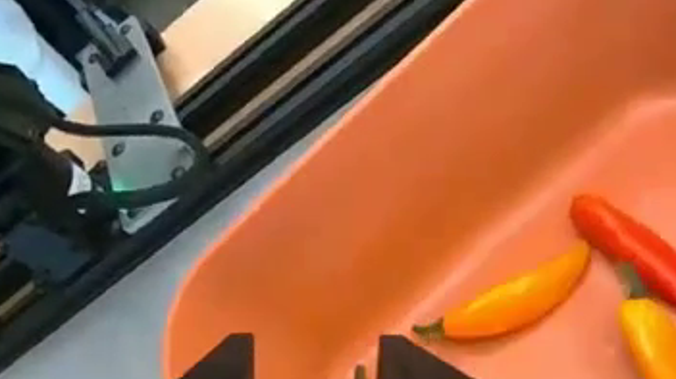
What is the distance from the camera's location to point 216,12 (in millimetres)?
420

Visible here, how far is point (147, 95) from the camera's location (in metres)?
0.367

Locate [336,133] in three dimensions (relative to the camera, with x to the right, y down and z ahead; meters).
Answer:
(-0.001, -0.016, 0.188)

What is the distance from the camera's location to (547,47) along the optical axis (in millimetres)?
211

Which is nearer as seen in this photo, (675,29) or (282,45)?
(675,29)

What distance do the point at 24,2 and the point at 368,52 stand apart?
2190 mm

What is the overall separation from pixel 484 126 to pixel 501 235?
0.138 ft

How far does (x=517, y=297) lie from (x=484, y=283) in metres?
0.020

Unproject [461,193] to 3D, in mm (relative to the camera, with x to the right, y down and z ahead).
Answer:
(42, 2, 225)

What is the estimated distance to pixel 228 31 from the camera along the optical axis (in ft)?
1.314

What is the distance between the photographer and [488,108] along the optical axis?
0.696 feet

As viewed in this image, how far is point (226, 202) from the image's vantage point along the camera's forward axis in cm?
31.8

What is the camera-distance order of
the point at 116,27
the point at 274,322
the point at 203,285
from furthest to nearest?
the point at 116,27
the point at 274,322
the point at 203,285

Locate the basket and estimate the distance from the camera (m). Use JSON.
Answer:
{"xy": [415, 189], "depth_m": 0.213}

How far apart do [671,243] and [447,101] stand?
0.268ft

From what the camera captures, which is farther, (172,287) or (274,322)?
(172,287)

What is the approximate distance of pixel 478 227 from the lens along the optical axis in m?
0.232

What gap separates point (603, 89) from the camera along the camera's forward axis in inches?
9.11
